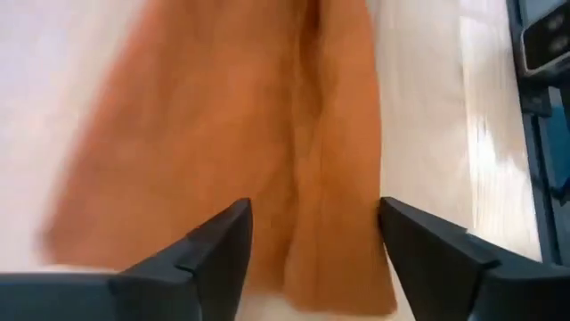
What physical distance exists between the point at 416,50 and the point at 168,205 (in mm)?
196

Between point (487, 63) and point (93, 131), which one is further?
point (487, 63)

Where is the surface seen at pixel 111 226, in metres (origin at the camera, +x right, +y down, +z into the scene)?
(-0.082, 0.030, 0.134)

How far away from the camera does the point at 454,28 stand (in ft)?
0.738

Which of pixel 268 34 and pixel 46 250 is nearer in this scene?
pixel 46 250

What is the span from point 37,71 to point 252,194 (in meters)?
0.129

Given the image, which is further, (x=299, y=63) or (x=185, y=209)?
(x=299, y=63)

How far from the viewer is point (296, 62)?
0.175 m

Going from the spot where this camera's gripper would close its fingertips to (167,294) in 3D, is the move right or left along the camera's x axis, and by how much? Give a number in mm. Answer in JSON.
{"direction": "left", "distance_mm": 31}

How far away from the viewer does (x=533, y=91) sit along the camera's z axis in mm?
202

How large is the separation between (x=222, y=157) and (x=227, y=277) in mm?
85

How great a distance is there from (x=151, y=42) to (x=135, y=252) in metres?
0.115

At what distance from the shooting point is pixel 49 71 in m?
0.150

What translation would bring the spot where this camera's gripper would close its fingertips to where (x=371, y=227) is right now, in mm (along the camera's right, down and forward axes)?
(24, 7, 8)

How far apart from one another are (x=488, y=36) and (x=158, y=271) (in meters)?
0.284

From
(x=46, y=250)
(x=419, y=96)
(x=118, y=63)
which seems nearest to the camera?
(x=46, y=250)

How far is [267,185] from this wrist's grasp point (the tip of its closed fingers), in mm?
46

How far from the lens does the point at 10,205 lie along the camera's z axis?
127mm

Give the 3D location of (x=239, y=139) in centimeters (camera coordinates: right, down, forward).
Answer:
(-2.6, -1.3, 15.7)

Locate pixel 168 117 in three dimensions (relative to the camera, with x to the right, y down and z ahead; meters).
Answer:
(-0.064, -0.025, 0.155)

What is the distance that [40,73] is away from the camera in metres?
0.149

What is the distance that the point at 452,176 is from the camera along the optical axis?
180mm

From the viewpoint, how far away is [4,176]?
131mm

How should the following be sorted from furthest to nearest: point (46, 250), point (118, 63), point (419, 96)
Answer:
point (419, 96) → point (118, 63) → point (46, 250)

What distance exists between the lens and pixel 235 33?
175mm

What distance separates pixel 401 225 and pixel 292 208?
2.70 inches

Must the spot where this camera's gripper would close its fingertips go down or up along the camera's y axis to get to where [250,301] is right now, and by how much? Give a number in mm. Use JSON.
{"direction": "down", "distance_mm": 45}
